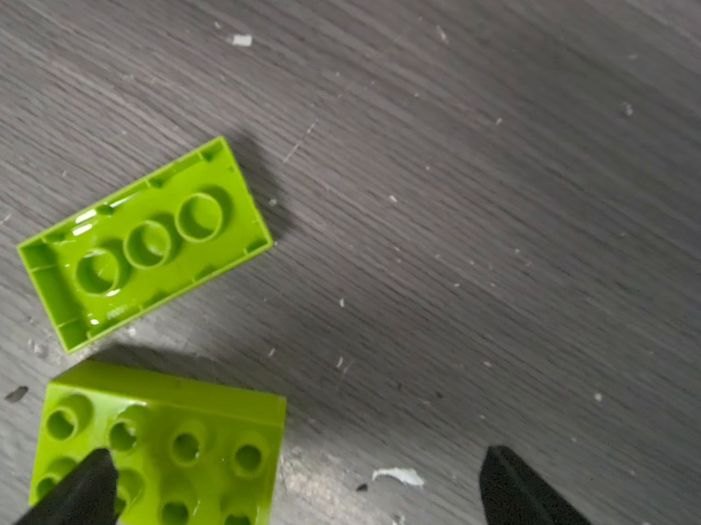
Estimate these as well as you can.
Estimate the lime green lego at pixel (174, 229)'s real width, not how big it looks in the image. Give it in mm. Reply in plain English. Side to side, the width of the lime green lego at pixel (174, 229) is about 32 mm.
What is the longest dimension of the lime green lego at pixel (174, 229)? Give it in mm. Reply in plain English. Lengthwise, the lime green lego at pixel (174, 229) comes in at around 63 mm.
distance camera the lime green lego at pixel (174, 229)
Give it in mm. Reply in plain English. From the lens, the lime green lego at pixel (174, 229) is about 120 mm away.
